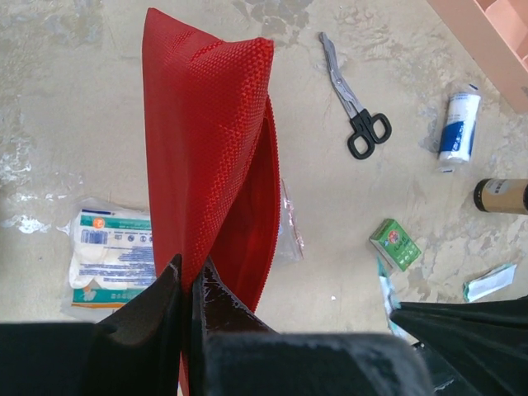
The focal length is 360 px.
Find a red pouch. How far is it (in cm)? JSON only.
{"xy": [204, 140], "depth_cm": 9.6}
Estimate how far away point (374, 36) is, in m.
0.41
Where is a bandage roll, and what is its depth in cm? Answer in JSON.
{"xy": [459, 124], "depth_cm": 42.1}
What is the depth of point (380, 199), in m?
0.42
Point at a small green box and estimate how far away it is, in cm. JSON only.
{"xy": [395, 245], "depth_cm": 40.8}
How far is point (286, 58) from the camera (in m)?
0.38
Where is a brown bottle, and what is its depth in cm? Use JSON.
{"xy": [517, 196], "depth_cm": 41.5}
